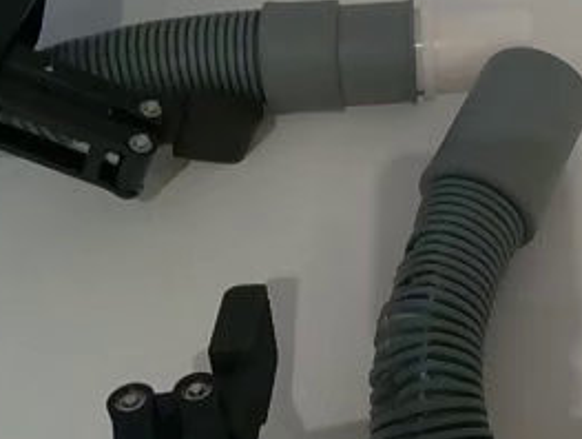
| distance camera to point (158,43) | 0.21 meters |
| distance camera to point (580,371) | 0.18 meters |
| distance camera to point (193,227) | 0.22 meters |
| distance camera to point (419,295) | 0.16 meters |
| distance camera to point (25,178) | 0.24 meters |
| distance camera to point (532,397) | 0.18 meters |
